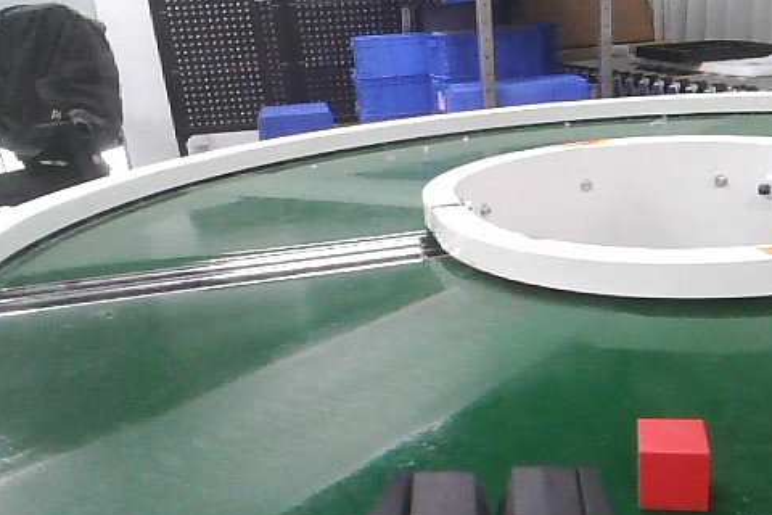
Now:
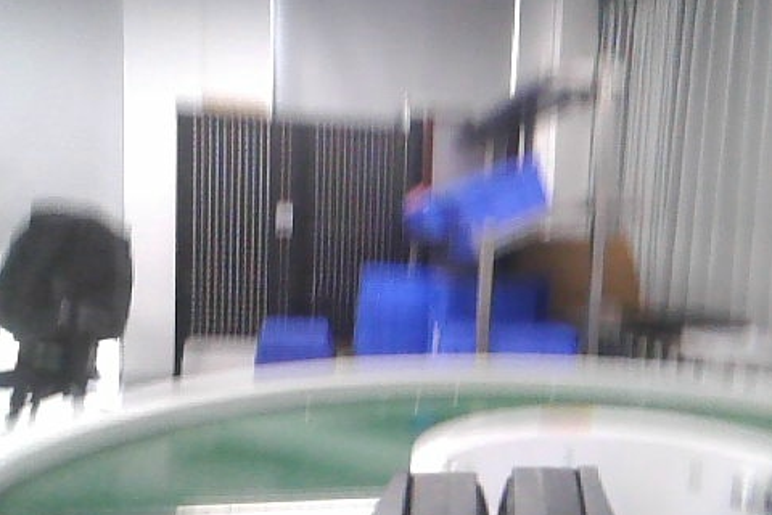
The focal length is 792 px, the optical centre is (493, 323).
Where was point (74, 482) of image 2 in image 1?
[89, 247]
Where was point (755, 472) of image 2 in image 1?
out of view
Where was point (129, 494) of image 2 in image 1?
[146, 252]
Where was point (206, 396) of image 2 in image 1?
[209, 165]
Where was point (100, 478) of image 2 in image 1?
[115, 242]
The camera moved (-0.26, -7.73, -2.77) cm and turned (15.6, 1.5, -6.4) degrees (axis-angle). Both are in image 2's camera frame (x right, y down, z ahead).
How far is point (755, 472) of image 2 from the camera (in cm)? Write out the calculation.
Match in image 1: out of view, so can't triangulate
Depth by eye ≈ 109.7 cm
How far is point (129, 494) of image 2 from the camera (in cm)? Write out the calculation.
Match in image 1: (146, 252)
Lens distortion: small
Without the rotation = (146, 252) rotated by (-15.6, -1.5, 6.4) degrees = (117, 429)
Shift in y = 429 − 494 = -65 px
Pixels from centre = 429 − 323 = 106 px
Depth = (focal length × move down − pixels from centre × move ahead) ÷ shift = (792 × (-7.73) − 106 × (-2.77)) ÷ (-65) = (-6122.16 − (-293.62)) ÷ (-65) = -5828.54 ÷ (-65) = 89.7 cm
